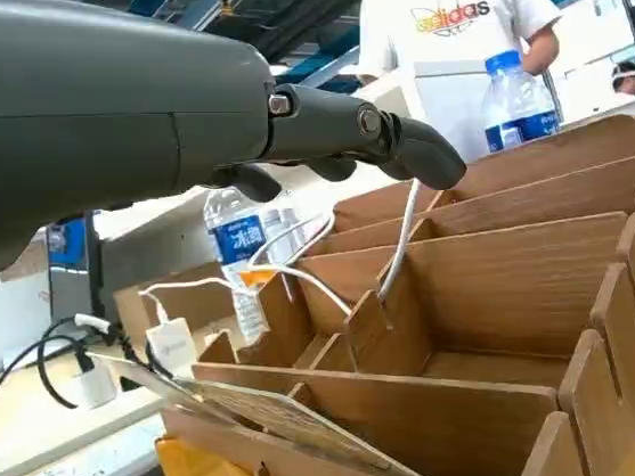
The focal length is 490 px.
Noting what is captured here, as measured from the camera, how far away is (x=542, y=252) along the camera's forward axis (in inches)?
6.94

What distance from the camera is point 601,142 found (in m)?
0.196

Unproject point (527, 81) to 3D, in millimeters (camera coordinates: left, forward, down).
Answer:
(-192, 438, -144)

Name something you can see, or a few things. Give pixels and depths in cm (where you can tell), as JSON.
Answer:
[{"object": "flat card", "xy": [295, 418]}, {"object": "box", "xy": [523, 284], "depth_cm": 18.6}]

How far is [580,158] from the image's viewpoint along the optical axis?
20.4 cm

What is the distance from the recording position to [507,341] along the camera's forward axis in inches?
7.86

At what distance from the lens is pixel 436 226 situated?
241 millimetres

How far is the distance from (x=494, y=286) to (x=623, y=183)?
6.1 centimetres

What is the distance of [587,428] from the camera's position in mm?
113

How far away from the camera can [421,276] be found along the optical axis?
22.3 cm

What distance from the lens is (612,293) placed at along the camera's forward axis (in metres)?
0.128

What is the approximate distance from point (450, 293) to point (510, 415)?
93mm

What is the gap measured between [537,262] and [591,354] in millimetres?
65

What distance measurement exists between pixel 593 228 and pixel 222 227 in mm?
465

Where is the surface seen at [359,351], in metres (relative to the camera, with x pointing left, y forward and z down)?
(-0.018, 0.206, 0.048)
